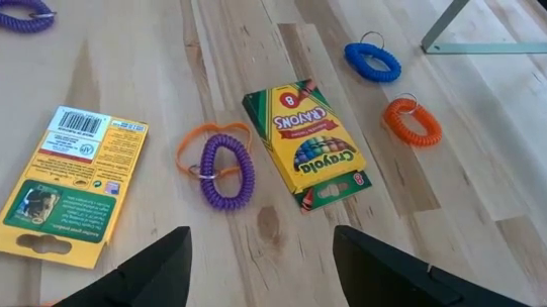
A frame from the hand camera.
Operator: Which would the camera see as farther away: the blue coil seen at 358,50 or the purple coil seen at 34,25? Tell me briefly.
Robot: Looks like the blue coil.
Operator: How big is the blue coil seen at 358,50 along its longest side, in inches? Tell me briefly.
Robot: close to 2.4 inches
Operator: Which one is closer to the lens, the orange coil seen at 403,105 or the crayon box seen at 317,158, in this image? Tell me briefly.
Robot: The crayon box.
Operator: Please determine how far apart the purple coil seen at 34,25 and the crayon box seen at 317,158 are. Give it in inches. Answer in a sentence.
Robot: I get 10.8 inches.
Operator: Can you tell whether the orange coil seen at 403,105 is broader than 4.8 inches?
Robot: no
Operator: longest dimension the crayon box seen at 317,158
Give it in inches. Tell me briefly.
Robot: Around 4.4 inches, longest side.
